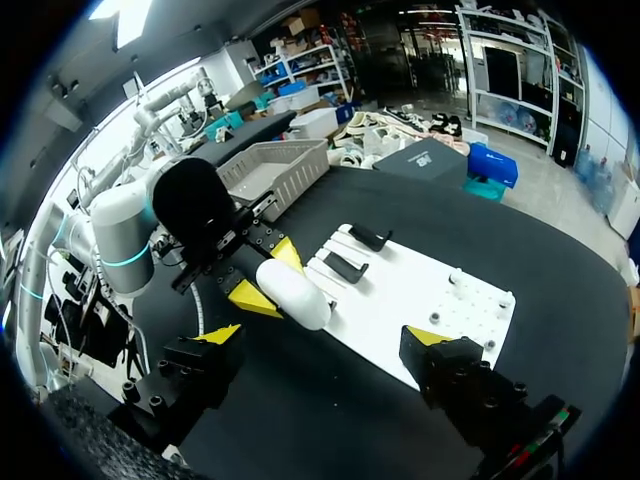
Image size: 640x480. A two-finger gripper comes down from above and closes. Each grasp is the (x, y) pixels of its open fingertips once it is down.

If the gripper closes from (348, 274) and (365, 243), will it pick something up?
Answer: No

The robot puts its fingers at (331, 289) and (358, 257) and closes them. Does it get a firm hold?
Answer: Yes

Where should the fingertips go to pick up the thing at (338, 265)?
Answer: [[338, 285], [355, 262]]

